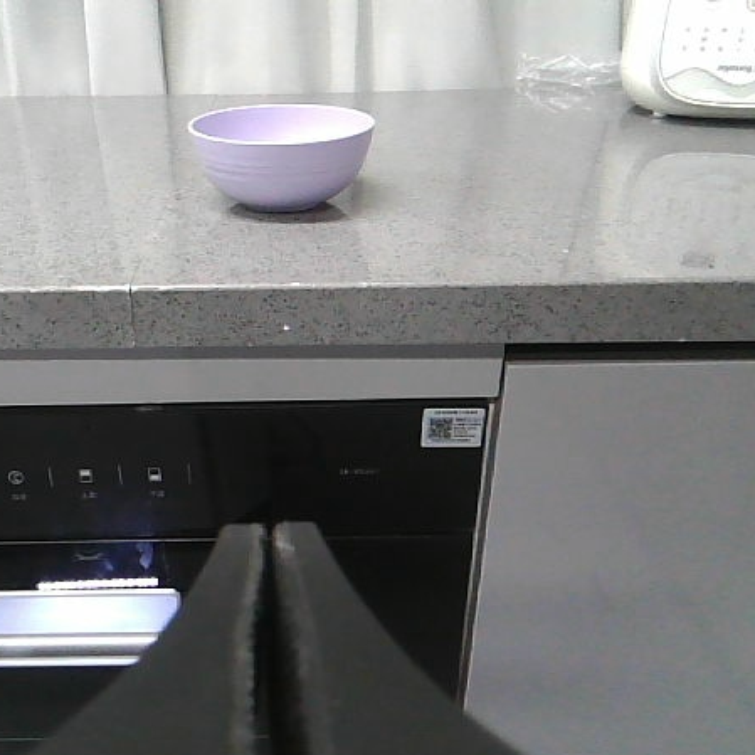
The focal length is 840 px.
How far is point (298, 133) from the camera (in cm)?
66.5
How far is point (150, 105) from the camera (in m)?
1.01
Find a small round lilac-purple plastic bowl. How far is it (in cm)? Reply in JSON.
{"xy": [281, 158], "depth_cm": 55.5}
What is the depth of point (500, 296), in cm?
48.7
